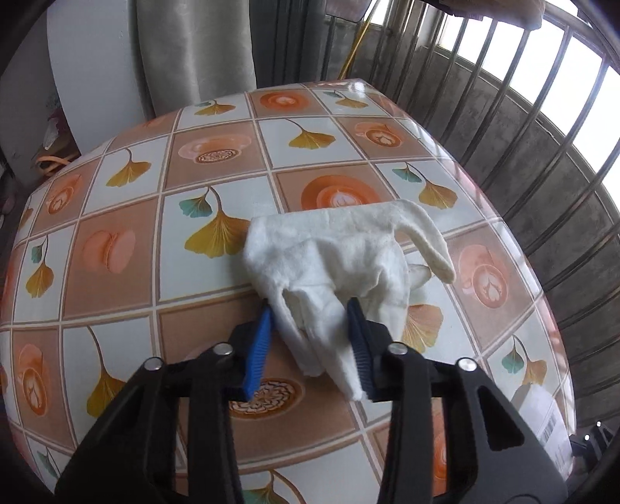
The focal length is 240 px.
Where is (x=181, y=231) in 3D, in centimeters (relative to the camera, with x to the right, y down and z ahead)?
(-9.1, -1.1, 14.9)

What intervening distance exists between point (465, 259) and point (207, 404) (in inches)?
7.69

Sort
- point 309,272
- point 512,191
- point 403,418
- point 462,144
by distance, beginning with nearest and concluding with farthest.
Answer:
point 403,418 < point 309,272 < point 512,191 < point 462,144

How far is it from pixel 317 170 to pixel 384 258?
0.372 feet

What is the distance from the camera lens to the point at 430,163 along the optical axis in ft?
0.77

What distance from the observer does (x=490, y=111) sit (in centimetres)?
59.5

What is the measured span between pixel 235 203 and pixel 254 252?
5.8cm

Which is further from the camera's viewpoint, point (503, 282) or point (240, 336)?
point (503, 282)

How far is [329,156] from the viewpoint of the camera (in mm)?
214

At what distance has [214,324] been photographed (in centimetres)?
12.0

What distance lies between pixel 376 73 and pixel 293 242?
59.50 inches

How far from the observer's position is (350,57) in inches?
31.58

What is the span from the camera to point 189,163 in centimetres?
18.8

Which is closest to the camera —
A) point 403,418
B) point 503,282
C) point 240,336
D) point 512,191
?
point 403,418

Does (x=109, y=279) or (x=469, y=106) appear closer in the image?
(x=109, y=279)

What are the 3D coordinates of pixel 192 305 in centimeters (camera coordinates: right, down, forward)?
(-6.9, 3.4, 12.4)

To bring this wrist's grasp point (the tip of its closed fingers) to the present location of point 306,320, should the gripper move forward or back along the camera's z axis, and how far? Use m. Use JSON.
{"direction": "back", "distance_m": 0.020}

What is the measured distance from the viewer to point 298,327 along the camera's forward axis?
0.370 ft

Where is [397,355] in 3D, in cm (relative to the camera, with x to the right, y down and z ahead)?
(2.9, 3.7, 7.2)

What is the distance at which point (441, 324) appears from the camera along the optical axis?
135 millimetres

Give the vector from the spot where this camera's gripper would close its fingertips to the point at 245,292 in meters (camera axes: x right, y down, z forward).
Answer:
(-0.038, -0.008, 0.003)

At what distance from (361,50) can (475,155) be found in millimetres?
888

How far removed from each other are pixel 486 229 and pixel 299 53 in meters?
0.68

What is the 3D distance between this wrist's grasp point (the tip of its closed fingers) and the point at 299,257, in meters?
0.03

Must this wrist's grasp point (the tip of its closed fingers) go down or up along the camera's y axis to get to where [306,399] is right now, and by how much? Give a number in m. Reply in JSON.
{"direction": "down", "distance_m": 0.044}

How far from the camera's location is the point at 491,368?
0.12m
